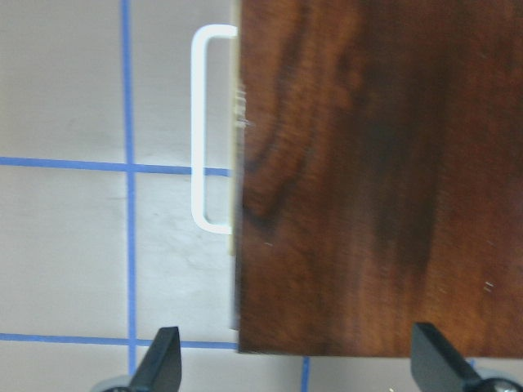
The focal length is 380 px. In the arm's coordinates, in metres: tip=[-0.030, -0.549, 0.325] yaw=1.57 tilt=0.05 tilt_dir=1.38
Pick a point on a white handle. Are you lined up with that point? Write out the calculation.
White handle: at (198, 175)
Spot straight below the gripper: (272, 248)
Error right in the picture ~ -0.080 m
Error up in the picture ~ 0.049 m
Picture right, in the arm's axes = (cos(yaw), sin(yaw)) = (cos(1.57), sin(1.57)) = (0.001, 1.000)
Picture up, in the arm's axes = (-sin(yaw), cos(yaw)) = (-1.000, 0.001)
Move = error right * picture right + error up * picture up = -0.080 * (0.001, 1.000) + 0.049 * (-1.000, 0.001) = (-0.049, -0.080) m
Target = tip + move = (-0.030, -0.549) + (-0.049, -0.080) = (-0.079, -0.629) m
Distance to move = sqrt((-0.049)**2 + (-0.080)**2) = 0.094 m
Lined up (within 0.02 m)? 0.094 >= 0.02, so no
